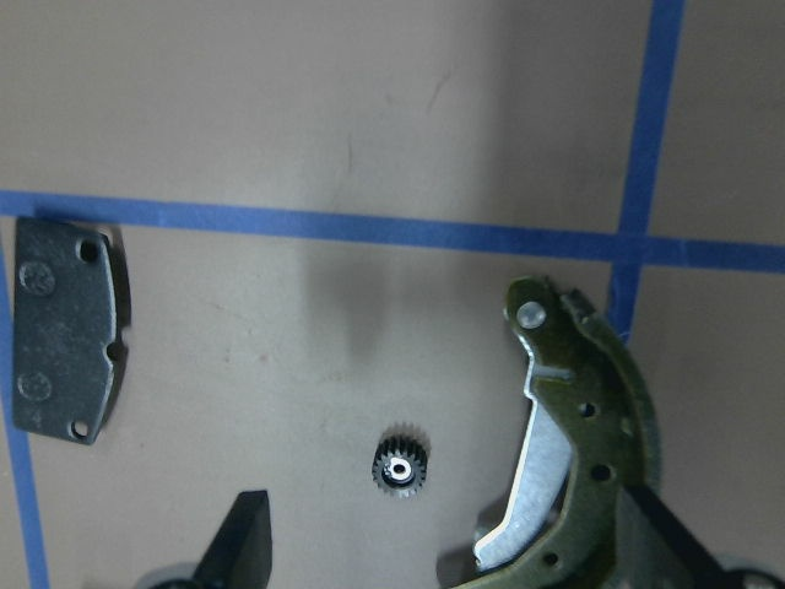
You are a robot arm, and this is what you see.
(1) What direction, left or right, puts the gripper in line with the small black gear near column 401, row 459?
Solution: Left
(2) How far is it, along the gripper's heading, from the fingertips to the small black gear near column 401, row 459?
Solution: 0.061 m
